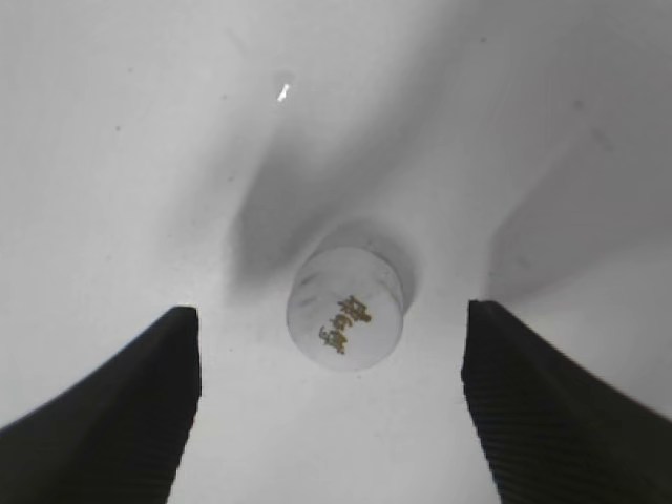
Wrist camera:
Question: alignment move for the cap at [344, 308]? (Unit: mm)
Answer: Right: 3 millimeters and up: 6 millimeters

